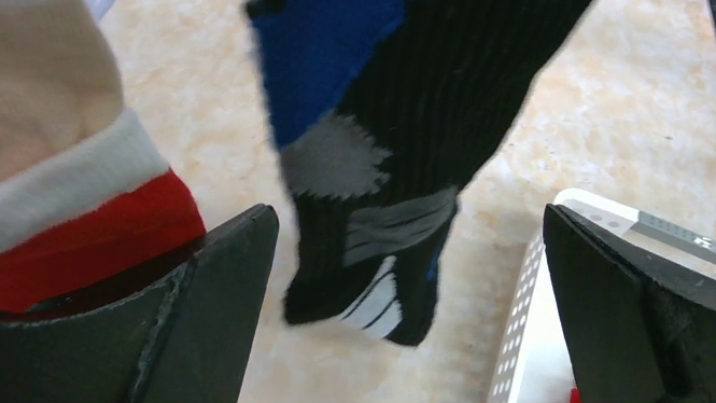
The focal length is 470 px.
Query: Distance of the red Santa sock from the gripper fingertips? Tell me briefly.
Result: Estimated at 0.082m.
